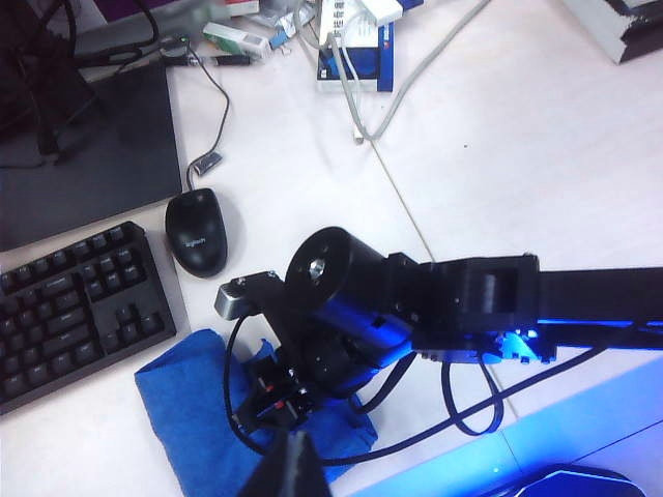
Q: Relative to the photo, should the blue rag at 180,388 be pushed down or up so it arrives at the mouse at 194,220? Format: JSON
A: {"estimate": "up"}
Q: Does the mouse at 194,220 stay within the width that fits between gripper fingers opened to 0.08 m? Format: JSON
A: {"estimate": true}
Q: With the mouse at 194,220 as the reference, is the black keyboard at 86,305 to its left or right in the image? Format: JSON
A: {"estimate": "left"}
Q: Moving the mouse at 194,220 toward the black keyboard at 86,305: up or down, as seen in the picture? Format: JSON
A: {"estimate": "down"}
